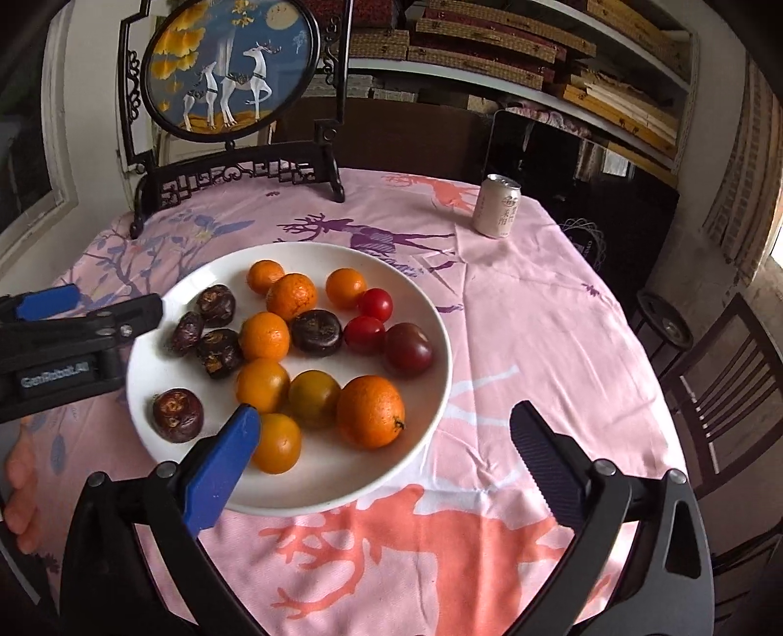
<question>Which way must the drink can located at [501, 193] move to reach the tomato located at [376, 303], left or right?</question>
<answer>Left</answer>
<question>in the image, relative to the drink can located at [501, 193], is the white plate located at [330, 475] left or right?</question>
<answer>Left</answer>
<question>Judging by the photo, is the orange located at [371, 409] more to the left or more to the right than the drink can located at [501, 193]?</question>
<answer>Left</answer>
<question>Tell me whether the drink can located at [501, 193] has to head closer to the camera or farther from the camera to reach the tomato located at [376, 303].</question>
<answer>Closer</answer>
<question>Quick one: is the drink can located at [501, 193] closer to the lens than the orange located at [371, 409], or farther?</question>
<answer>Farther</answer>
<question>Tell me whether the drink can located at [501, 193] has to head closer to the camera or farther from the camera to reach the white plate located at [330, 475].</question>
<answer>Closer</answer>
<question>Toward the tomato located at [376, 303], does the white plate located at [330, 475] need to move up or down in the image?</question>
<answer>Up</answer>
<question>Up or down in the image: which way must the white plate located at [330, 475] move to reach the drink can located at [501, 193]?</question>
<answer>Up</answer>
